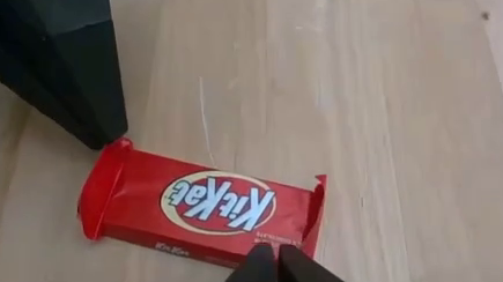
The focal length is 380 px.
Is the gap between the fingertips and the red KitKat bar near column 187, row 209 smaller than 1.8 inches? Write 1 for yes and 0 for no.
1
